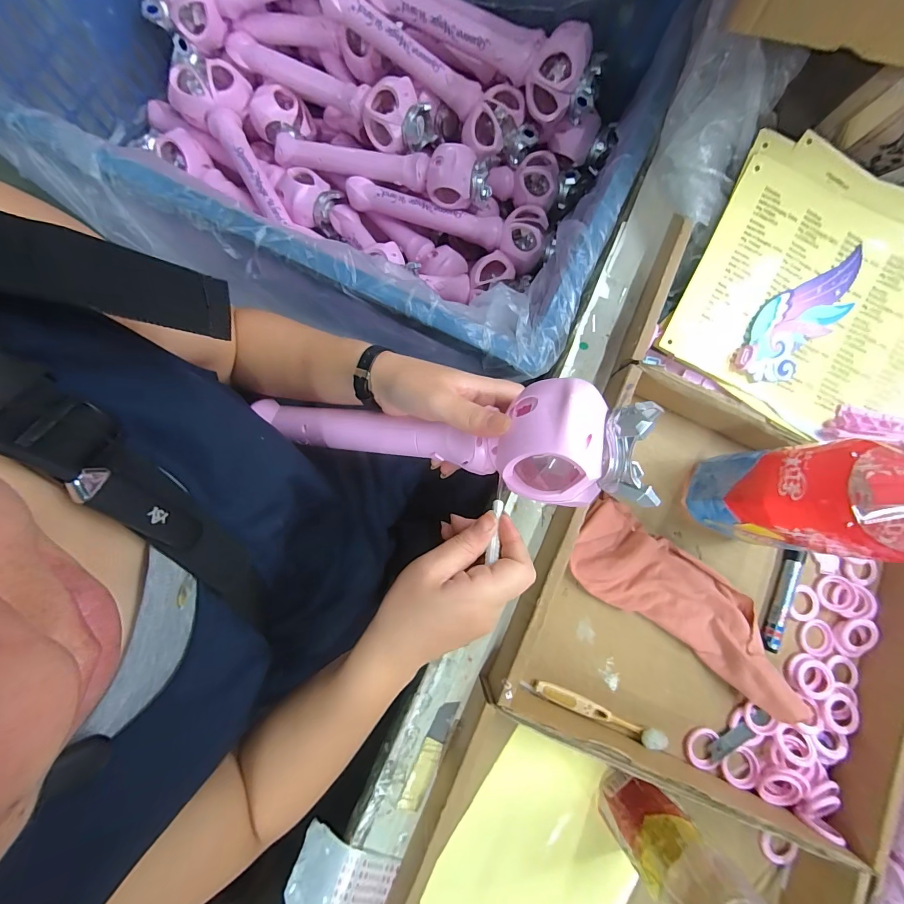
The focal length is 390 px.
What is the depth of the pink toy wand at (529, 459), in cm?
32.1
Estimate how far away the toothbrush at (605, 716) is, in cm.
38.5
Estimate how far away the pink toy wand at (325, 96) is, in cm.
62.2
